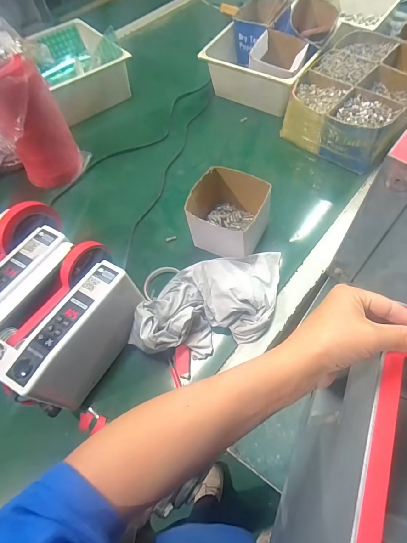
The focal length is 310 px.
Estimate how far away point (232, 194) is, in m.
0.574
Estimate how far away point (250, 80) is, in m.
0.802
